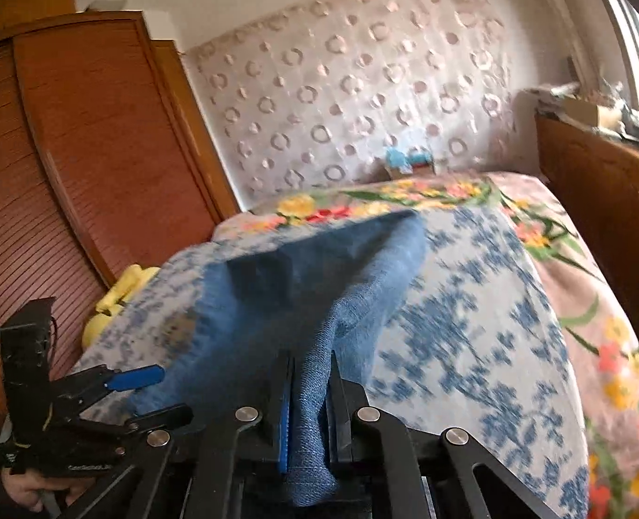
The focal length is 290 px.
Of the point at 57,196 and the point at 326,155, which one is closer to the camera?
the point at 57,196

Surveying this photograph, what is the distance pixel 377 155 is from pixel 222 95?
1302 mm

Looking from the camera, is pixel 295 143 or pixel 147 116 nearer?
pixel 147 116

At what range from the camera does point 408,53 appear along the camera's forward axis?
156.8cm

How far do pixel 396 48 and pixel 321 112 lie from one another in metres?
0.737

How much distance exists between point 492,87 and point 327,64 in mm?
1144

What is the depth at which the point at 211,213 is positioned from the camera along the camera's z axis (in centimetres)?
150.1

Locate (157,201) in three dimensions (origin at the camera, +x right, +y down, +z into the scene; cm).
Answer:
(-71.3, -27.5, 115.9)

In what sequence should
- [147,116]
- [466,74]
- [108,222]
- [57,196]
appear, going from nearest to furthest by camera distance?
[57,196]
[108,222]
[147,116]
[466,74]

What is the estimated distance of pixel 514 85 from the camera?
4.664 ft

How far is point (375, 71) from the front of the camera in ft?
5.587

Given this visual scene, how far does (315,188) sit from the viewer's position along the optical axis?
2.296m

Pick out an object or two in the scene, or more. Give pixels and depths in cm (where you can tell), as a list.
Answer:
- yellow plush toy [122,291]: 81.9 cm
- pants [308,296]
- wooden cabinet [611,194]
- wooden wardrobe [52,180]
- pink flowered sheet [588,305]

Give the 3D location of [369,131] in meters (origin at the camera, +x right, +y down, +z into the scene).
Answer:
(0.362, -0.924, 1.960)

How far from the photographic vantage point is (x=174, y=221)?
124.5cm

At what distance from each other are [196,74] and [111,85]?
4.245ft

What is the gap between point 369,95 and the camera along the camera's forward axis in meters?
1.810

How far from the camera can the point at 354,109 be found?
1896 mm
